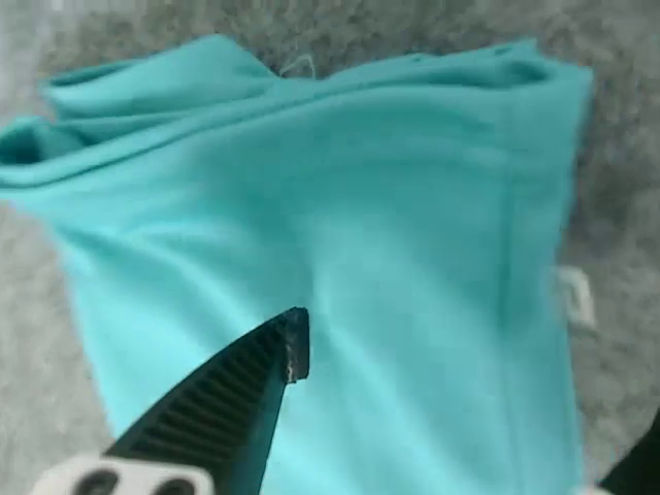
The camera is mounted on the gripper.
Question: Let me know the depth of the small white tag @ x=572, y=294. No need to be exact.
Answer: I'd say 14 centimeters.

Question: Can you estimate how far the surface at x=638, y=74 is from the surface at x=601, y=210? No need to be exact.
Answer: ~4 centimeters

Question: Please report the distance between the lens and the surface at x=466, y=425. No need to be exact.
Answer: The depth is 14 centimeters.

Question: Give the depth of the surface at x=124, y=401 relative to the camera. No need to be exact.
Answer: The depth is 16 centimeters.

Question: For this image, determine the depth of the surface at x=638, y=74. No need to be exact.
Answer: Roughly 12 centimeters from the viewpoint.

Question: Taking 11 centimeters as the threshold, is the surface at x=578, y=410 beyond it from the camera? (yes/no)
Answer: Yes

